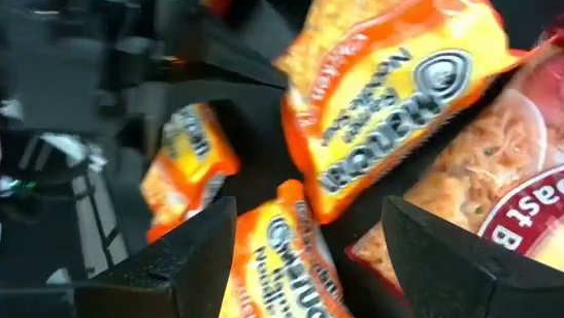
In camera coordinates, point <127, 95> has a depth of 0.189 meters.
distance from point <236, 285> to point <127, 95> is roughly 0.125 meters
The camera is separated from point <264, 180> by 0.251 meters.
